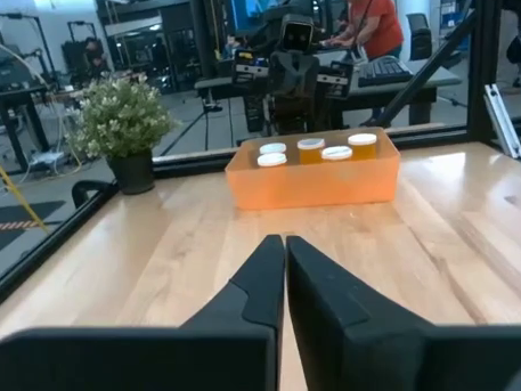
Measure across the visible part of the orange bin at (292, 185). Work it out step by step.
Physical size ~ 24.1 cm
Opposite edges: (227, 176), (399, 162)
Size in the image = sqrt((399 - 227)**2 + (176 - 162)**2) = 173 px
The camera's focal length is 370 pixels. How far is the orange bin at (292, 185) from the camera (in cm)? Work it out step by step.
Distance from the camera = focal length * physical size / size in the image = 370 * 24.1 / 173 = 51.5 cm
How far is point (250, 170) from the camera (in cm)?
53.7
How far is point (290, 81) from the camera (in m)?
0.52
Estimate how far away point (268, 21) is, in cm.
60.0
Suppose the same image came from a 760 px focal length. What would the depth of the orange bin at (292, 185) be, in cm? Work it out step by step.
Distance from the camera = focal length * physical size / size in the image = 760 * 24.1 / 173 = 105.9 cm
